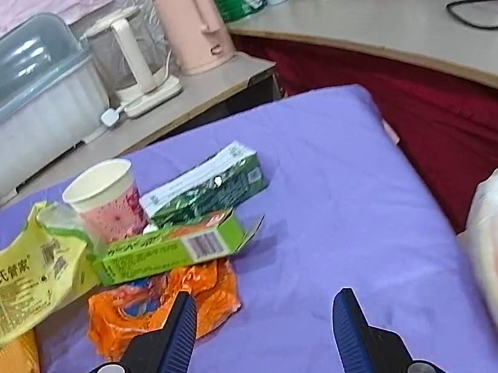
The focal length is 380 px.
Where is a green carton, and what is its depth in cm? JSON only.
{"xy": [216, 237], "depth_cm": 28.4}
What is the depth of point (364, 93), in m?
0.513
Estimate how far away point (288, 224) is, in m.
0.340
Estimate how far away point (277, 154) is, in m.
0.425
